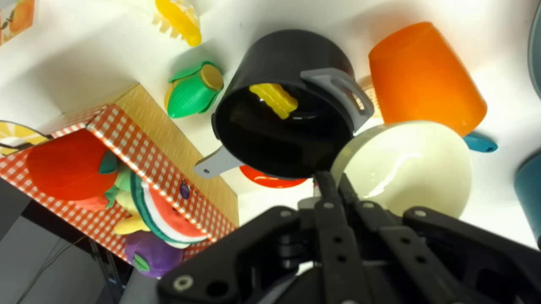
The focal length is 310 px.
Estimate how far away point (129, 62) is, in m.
0.331
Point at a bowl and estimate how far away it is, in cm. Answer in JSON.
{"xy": [408, 164], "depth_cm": 19.5}
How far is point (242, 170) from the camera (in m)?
0.411
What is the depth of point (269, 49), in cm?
24.7
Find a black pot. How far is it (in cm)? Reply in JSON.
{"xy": [270, 137], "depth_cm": 32.4}
